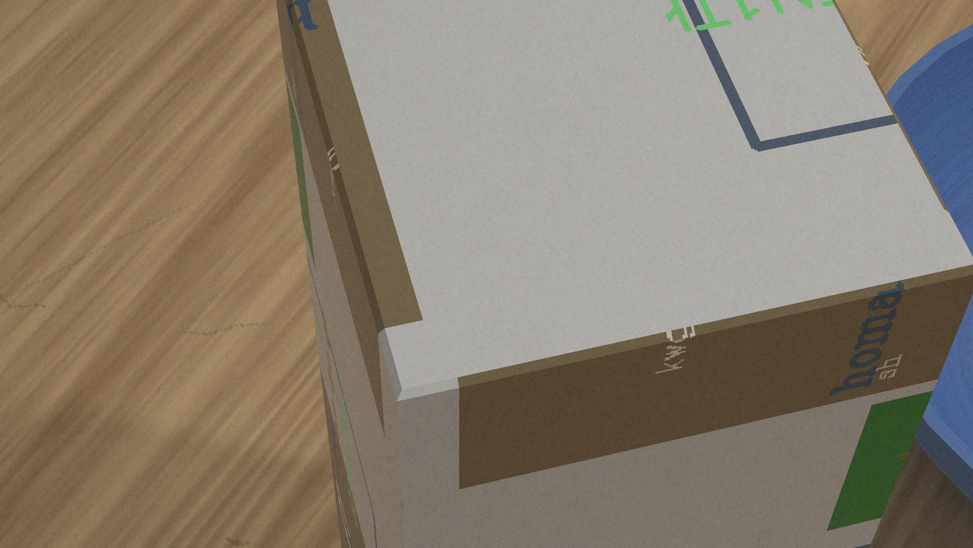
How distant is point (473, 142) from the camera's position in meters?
0.20

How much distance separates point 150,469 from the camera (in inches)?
15.67

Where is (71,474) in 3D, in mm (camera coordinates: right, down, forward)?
(-95, 46, 397)

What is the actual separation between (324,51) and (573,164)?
0.112 ft

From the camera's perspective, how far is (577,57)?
0.21 metres

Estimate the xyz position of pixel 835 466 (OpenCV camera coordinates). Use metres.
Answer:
(0.044, 0.024, 0.221)

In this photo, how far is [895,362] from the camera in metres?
0.20

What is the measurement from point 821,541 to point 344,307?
7.4 centimetres

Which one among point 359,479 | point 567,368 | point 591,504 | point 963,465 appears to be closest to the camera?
point 567,368

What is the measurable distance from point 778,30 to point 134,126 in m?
0.28

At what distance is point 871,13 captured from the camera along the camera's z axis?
0.49 meters

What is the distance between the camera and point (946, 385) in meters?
0.40

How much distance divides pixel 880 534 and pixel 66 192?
0.22 metres

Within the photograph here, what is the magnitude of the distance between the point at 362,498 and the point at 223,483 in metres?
0.14

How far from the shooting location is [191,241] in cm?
43.7

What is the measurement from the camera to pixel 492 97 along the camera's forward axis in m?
0.21

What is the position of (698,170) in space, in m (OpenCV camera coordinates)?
(0.024, -0.012, 0.199)

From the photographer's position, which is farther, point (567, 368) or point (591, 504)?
point (591, 504)

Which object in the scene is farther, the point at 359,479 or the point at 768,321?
the point at 359,479

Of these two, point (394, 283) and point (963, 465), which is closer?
point (394, 283)

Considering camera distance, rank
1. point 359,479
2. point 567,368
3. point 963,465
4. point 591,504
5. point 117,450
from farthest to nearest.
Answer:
1. point 117,450
2. point 963,465
3. point 359,479
4. point 591,504
5. point 567,368

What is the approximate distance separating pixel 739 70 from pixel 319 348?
10.7cm

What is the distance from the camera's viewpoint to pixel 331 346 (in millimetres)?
261
